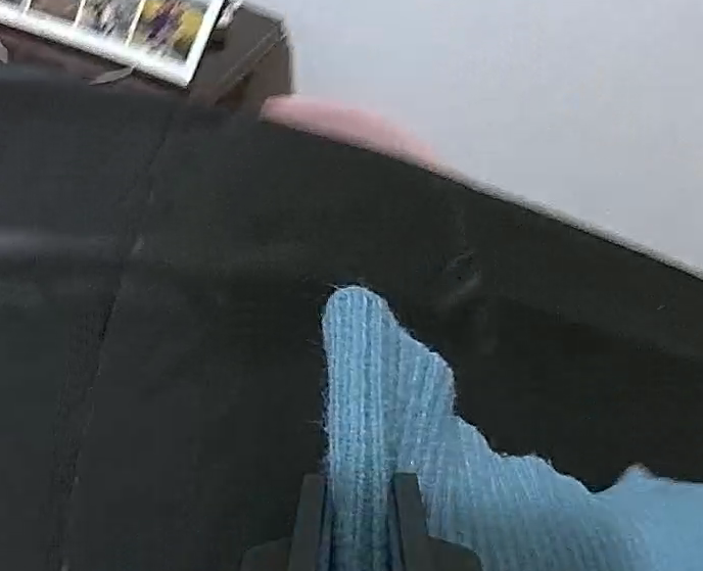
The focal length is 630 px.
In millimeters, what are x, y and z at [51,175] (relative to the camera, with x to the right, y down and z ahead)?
(-119, -46, 229)

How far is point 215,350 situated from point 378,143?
708 millimetres

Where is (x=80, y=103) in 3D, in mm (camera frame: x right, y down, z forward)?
(-123, -85, 262)

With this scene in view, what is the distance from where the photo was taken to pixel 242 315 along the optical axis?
0.738 ft

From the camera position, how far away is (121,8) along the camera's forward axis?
58.2cm

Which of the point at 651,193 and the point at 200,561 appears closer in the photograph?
the point at 200,561

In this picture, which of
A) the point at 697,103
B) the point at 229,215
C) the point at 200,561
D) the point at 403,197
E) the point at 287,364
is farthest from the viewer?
the point at 697,103

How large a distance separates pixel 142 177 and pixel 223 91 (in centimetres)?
45.8

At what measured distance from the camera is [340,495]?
0.12m

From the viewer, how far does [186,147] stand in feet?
0.89

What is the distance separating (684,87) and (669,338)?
0.61 metres

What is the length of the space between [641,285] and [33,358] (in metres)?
0.34

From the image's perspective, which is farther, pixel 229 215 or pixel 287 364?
pixel 229 215

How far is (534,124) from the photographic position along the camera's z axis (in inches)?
34.53

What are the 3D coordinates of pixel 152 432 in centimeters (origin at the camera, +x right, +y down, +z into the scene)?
(-6.0, 4.4, 18.2)

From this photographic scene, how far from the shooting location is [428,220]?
0.31 meters

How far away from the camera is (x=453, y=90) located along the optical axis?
87.6 cm

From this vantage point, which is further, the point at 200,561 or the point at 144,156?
the point at 144,156

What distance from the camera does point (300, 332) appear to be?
231mm

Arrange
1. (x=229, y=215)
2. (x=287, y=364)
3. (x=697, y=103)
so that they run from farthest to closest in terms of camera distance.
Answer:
(x=697, y=103) → (x=229, y=215) → (x=287, y=364)

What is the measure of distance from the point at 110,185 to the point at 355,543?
0.18 m

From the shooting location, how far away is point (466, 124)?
905mm

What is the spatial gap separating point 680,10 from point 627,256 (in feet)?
1.82
